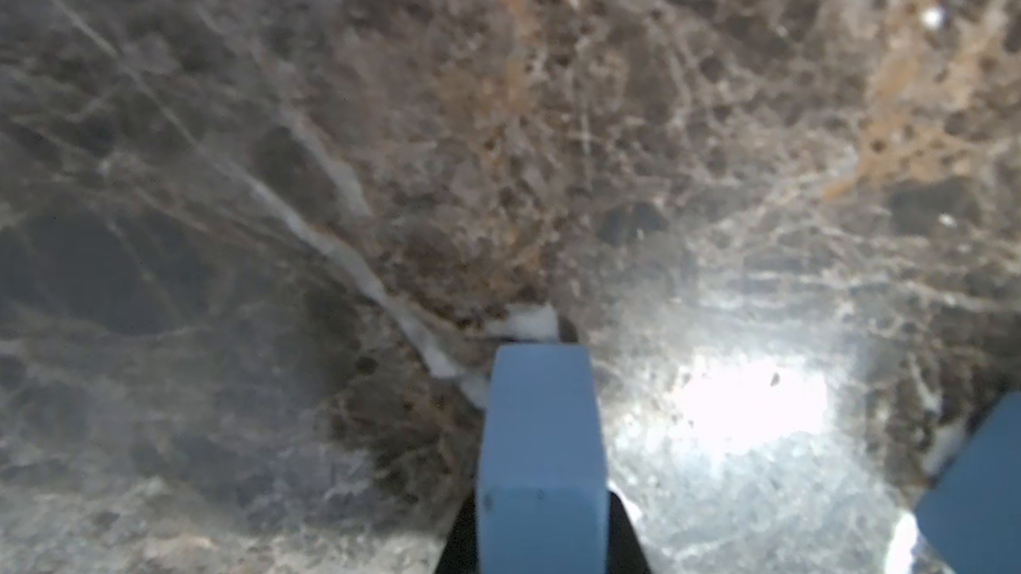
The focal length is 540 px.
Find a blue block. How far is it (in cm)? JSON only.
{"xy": [540, 426], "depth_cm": 7.2}
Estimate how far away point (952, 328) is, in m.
0.090
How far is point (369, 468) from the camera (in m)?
0.091
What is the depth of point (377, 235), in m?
0.080
